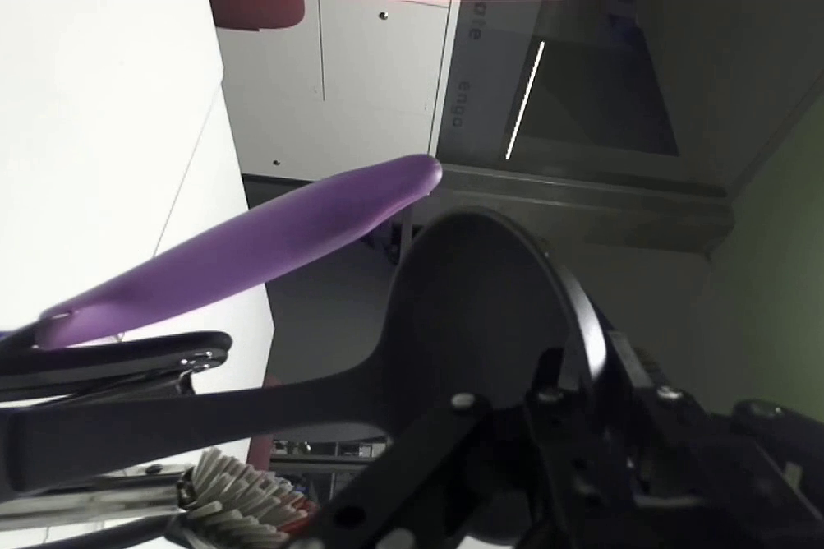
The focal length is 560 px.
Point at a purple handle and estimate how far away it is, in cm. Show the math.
Location: (286, 232)
Edges: (39, 345), (438, 164)
Size in pixels = sqrt((438 - 39)**2 + (345 - 164)**2) = 438 px
Physical size ~ 13.4 cm
Depth = focal length * physical size / size in pixels = 560 * 13.4 / 438 = 17.1 cm
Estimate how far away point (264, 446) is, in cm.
137.0
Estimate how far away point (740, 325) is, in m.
3.006
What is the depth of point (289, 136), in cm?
192.5
